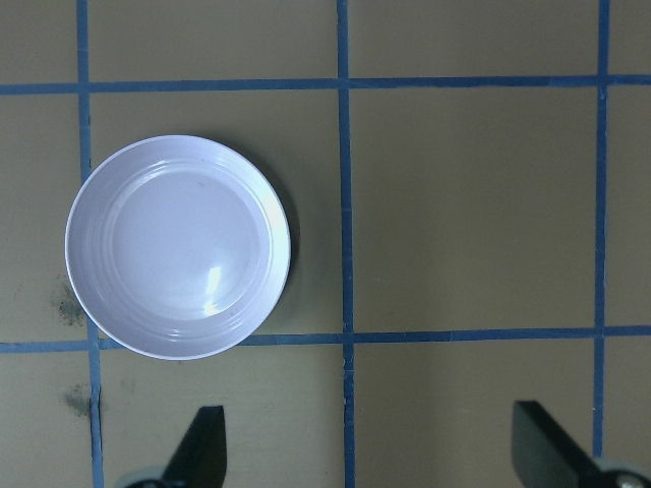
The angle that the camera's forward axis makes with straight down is 3 deg.
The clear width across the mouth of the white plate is 7.1 inches.
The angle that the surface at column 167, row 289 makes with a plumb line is 89 deg.
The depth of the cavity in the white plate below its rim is 0.9 inches.
